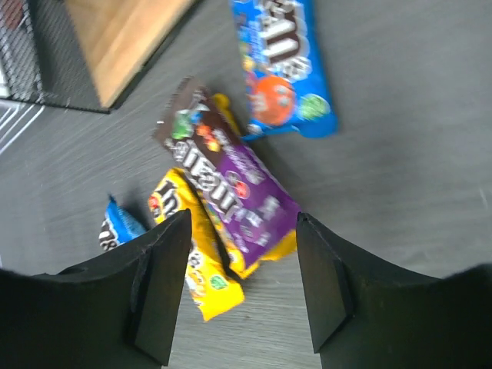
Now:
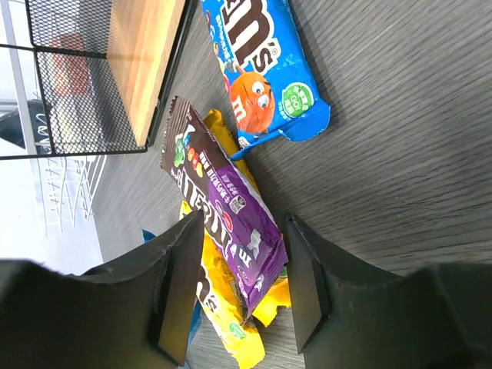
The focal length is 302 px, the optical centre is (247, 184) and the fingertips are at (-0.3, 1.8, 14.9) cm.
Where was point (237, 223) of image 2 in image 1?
[253, 190]
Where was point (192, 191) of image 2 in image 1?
[197, 162]
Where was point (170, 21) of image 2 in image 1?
[181, 1]
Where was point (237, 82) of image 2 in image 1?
[264, 81]
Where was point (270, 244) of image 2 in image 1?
[287, 209]
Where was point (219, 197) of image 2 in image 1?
[235, 169]
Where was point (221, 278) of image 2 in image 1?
[204, 239]
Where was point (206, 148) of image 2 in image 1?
[222, 127]
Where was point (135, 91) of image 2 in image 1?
[111, 51]
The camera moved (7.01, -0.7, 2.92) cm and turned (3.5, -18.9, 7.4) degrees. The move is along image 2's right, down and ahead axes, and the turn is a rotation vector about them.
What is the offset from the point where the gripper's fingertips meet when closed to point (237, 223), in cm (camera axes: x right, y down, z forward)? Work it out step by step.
Match in image 1: (253, 190)
Lens distortion: small
Corrected for the turn = (253, 190) rotated by (-3.5, 18.9, -7.4) degrees = (359, 202)
Parallax in x = 359 - 237 = 122 px
Pixels from centre = 359 - 247 = 112 px
Depth = (focal length * move right - pixels from centre * move ahead) / parallax = (302 * 7.01 - 112 * 2.92) / 122 = (2117.02 - 327.04) / 122 = 1789.98 / 122 = 14.7 cm
Right of the camera = (x - centre x) * depth / focal length = (237 - 247) * 14.7 / 302 = -0.5 cm
Down from the camera = (y - centre y) * depth / focal length = (223 - 184) * 14.7 / 302 = 1.9 cm
From the fingertips = (right, down, depth) - fingertips = (-0.5, 1.9, 14.7) - (-0.3, 1.8, 14.9) = (-0.2, 0.1, -0.2) cm
Between the fingers? yes
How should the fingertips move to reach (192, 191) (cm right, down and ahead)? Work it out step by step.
Match in image 1: (197, 162)
Lens distortion: small
Corrected for the turn = (197, 162) rotated by (-3.5, 18.9, -7.4) degrees = (296, 181)
Parallax in x = 296 - 192 = 104 px
Pixels from centre = 296 - 247 = 49 px
Depth = (focal length * move right - pixels from centre * move ahead) / parallax = (302 * 7.01 - 49 * 2.92) / 104 = (2117.02 - 143.08) / 104 = 1973.94 / 104 = 19.0 cm
Right of the camera = (x - centre x) * depth / focal length = (192 - 247) * 19.0 / 302 = -3.5 cm
Down from the camera = (y - centre y) * depth / focal length = (191 - 184) * 19.0 / 302 = 0.4 cm
From the fingertips = (right, down, depth) - fingertips = (-3.5, 0.4, 19.0) - (-0.3, 1.8, 14.9) = (-3.2, -1.4, 4.1) cm
Between the fingers? no
